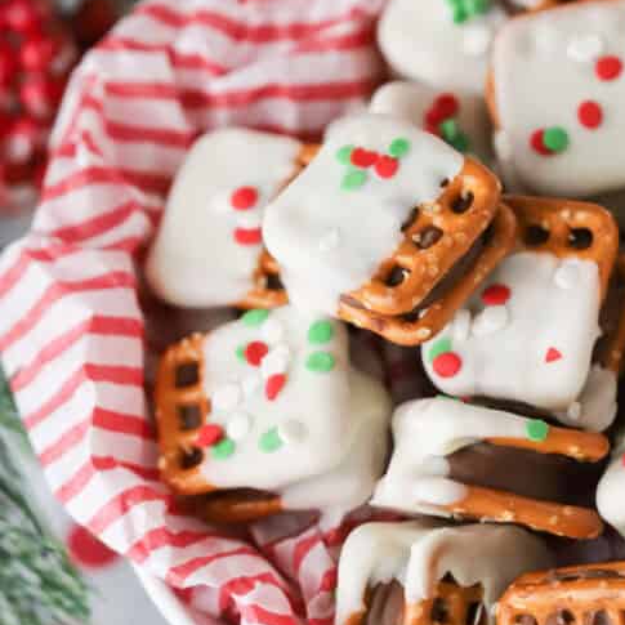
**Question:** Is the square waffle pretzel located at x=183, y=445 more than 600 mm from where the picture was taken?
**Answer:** No

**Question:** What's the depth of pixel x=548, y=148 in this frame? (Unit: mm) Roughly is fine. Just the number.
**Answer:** 383

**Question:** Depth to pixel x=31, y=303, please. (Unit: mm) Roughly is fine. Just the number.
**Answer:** 387

